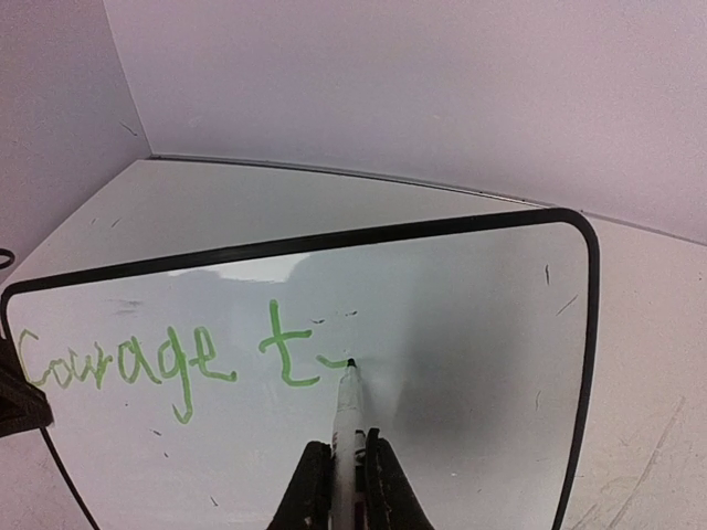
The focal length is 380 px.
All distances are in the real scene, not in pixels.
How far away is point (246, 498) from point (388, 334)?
111mm

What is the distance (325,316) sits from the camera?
14.1 cm

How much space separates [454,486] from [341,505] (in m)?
0.111

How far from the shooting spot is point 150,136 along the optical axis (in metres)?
0.722

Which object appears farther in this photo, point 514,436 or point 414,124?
point 414,124

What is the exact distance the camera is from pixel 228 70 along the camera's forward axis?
0.544 meters

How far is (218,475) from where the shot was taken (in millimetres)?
156

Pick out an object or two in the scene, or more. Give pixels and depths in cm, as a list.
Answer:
- green handwritten words [145, 360]: 14.5 cm
- thin white marker pen [349, 403]: 11.6 cm

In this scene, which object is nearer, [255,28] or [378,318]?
[378,318]

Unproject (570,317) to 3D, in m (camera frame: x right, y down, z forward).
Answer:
(0.094, 0.022, 0.138)

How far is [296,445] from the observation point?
152 millimetres

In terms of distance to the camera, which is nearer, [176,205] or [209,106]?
[176,205]

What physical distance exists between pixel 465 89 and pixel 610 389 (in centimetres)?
38.1

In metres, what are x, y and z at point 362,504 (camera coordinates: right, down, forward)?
(0.004, 0.052, 0.071)

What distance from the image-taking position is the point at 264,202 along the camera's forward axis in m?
0.522

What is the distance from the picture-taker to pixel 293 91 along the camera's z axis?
0.532 meters

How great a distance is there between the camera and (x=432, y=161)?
1.730 feet

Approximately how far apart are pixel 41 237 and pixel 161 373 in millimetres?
633
